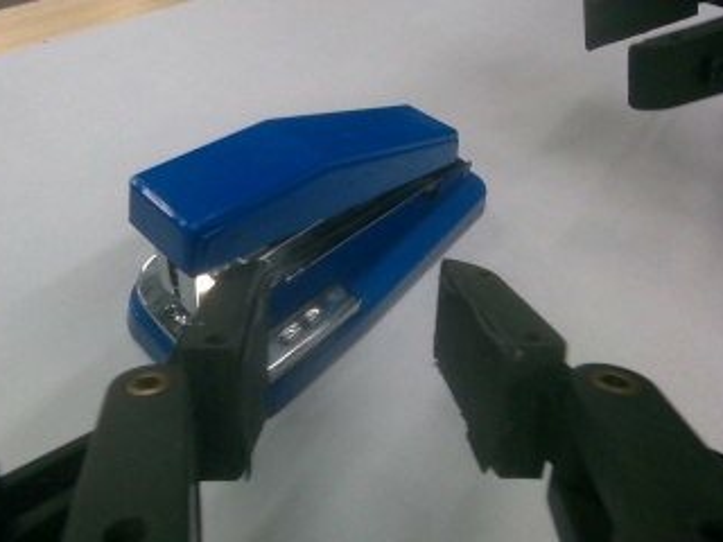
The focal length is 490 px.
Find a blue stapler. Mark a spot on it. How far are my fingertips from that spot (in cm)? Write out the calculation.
Where the fingertips would meet: at (347, 303), depth ≈ 11.4 cm
Blue stapler: at (335, 197), depth ≈ 12.6 cm
Forward = object depth − fingertip depth = 12.6 − 11.4 = 1.2 cm
Right of the fingertips ≈ -0.2 cm
Down from the fingertips ≈ -2.6 cm
Straight-line distance = √(forward² + right² + down²) = √(1.2² + (-0.2)² + (-2.6)²) = 2.9 cm
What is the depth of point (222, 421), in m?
0.073
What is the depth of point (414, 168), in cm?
15.1
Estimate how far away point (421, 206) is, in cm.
17.1
